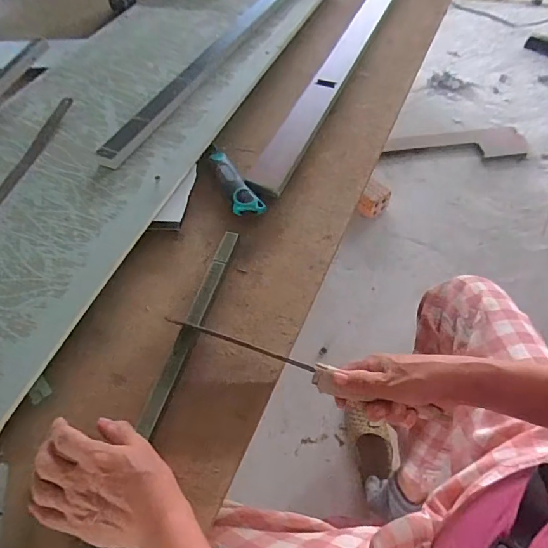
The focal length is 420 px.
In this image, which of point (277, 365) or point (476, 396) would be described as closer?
point (476, 396)

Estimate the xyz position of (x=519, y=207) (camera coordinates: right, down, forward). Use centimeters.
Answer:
(79.9, -21.8, 137.6)

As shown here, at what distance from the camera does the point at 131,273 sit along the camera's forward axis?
1.674 feet

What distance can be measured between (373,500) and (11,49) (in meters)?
1.096

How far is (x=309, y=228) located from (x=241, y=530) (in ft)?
1.155

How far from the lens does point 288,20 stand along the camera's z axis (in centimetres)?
85.7

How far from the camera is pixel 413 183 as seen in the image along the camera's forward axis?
1.406 meters

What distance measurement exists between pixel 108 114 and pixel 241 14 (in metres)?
0.383

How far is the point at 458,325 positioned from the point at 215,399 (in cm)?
36.5

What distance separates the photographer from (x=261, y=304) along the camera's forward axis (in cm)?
49.0

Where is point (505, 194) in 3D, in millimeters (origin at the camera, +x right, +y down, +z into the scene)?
(767, -264, 1403)

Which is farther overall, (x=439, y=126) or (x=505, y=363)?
(x=439, y=126)

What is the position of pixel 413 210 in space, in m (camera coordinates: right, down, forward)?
(0.441, -0.200, 1.341)

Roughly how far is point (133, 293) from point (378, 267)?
0.887 m

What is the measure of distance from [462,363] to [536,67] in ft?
6.921

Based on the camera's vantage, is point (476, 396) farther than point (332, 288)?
No

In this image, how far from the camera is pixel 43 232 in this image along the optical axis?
0.529 metres

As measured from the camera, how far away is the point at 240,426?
409mm

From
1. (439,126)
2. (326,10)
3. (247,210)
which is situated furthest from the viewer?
(439,126)

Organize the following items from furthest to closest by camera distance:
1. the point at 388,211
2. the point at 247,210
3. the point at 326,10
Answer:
the point at 388,211, the point at 326,10, the point at 247,210

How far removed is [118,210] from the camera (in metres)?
0.542

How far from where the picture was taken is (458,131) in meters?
1.592

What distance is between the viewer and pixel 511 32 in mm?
2169
